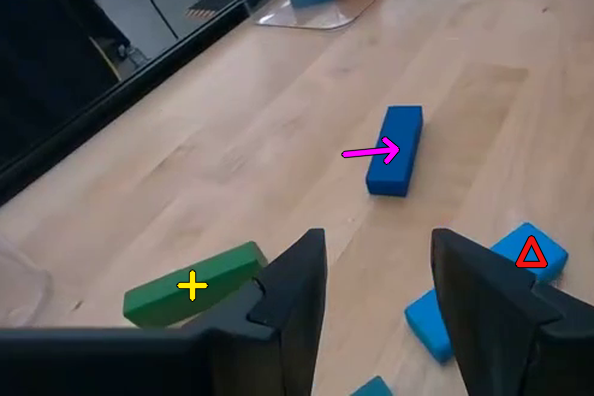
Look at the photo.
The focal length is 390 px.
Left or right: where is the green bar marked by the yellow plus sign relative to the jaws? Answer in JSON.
{"estimate": "left"}

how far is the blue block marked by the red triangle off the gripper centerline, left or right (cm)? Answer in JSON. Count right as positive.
{"right_cm": 7.9}

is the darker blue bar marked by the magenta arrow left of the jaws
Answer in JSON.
{"estimate": false}

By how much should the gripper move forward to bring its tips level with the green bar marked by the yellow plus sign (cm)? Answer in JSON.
{"estimate_cm": 7.4}

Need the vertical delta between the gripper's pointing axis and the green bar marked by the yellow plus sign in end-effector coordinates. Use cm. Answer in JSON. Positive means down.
{"down_cm": 6.3}

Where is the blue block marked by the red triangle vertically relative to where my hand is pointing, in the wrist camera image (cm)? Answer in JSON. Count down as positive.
{"down_cm": 3.6}

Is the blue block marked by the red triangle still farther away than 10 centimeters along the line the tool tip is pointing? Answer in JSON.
{"estimate": false}

